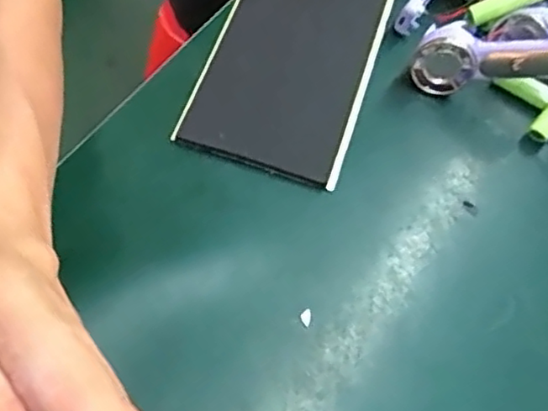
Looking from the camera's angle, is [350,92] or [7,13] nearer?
[7,13]

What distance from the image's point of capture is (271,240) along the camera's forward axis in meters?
0.381

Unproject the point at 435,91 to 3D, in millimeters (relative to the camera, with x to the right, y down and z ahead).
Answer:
(104, -74, 465)

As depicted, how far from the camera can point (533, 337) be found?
1.242 feet

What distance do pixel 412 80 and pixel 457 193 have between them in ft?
0.298

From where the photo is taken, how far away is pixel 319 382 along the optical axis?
339 mm

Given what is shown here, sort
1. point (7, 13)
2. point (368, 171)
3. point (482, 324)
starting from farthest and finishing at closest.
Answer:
1. point (368, 171)
2. point (482, 324)
3. point (7, 13)

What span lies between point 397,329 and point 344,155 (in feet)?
0.388

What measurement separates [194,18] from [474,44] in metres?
0.425

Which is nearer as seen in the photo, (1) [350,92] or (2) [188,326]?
(2) [188,326]

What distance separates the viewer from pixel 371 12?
0.504 m

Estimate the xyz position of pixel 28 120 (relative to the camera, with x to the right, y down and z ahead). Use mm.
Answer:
(-112, -38, 276)

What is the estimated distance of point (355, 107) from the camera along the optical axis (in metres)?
0.444

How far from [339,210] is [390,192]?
0.035 m

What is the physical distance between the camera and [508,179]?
443mm

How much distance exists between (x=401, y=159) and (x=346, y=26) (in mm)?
119

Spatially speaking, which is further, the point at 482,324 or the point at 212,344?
the point at 482,324

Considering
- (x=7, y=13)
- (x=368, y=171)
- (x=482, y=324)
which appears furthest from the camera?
(x=368, y=171)

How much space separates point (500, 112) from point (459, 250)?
12.4cm

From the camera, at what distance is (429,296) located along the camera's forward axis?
38.0cm

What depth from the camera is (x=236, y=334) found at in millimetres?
338

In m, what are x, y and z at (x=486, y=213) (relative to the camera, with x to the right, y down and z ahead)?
(0.128, 0.008, 0.424)

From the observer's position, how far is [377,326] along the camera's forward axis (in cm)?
36.2
